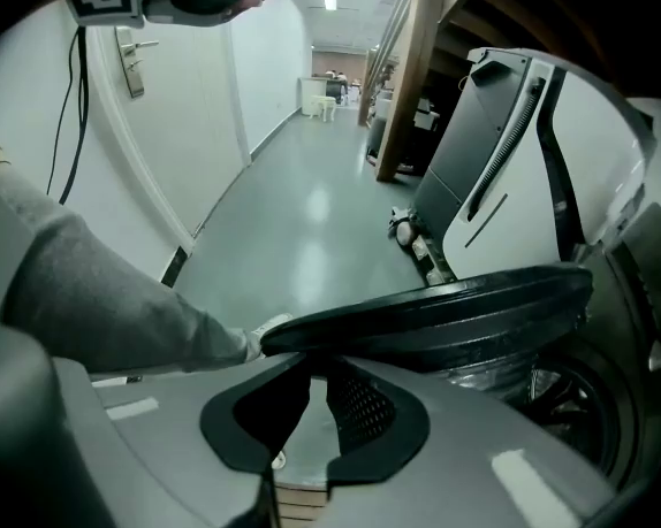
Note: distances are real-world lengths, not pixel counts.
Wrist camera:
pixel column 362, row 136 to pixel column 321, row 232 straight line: 204.6 centimetres
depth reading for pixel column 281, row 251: 89.6 centimetres
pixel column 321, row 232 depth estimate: 100.1 centimetres
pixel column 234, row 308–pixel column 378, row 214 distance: 103.7 centimetres
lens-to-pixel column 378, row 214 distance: 115.5 centimetres
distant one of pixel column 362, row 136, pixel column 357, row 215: Pixel column 362, row 136
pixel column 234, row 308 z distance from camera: 69.4 centimetres
